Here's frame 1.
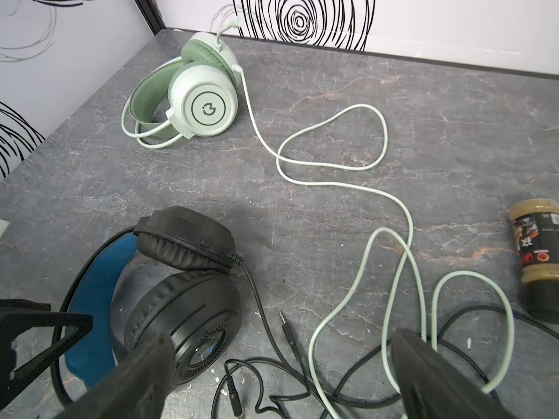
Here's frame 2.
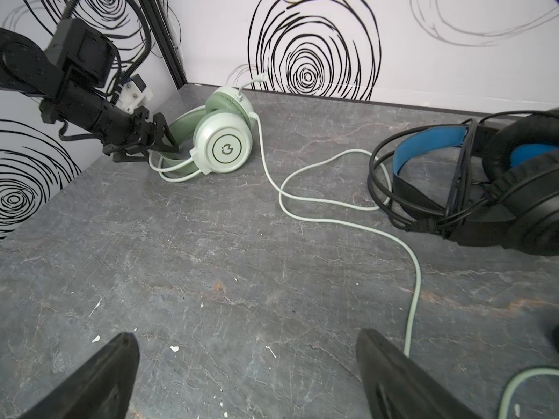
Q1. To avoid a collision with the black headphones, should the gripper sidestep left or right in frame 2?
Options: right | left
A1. left

